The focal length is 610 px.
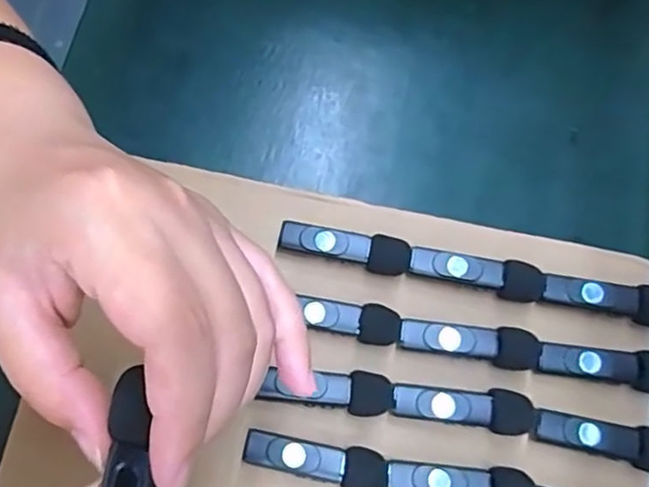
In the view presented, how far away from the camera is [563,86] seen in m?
0.390

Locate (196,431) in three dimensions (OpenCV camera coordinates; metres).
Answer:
(-0.033, 0.048, 0.154)

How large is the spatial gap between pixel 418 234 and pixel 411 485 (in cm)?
12.4

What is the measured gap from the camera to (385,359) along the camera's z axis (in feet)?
0.985

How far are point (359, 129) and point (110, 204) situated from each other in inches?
9.48

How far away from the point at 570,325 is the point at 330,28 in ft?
0.734

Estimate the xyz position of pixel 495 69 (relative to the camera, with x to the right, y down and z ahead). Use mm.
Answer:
(103, -106, 387)

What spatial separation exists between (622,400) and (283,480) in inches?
6.59

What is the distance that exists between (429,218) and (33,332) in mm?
218

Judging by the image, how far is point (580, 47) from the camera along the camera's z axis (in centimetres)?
39.6

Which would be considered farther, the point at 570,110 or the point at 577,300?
the point at 570,110

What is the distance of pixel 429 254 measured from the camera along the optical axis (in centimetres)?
31.1

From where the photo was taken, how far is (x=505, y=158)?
1.236 ft

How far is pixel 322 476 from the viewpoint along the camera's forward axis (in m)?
0.274

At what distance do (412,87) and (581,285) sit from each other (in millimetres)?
152

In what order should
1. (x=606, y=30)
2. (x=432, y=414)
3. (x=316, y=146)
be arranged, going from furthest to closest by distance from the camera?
(x=606, y=30)
(x=316, y=146)
(x=432, y=414)

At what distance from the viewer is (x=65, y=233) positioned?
0.148 metres

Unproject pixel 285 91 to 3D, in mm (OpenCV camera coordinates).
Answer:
(-25, -93, 374)

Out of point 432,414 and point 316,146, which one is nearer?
point 432,414

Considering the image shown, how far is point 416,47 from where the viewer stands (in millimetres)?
390

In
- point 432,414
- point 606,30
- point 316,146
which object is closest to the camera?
point 432,414

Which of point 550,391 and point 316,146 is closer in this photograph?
point 550,391

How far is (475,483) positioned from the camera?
0.281 meters
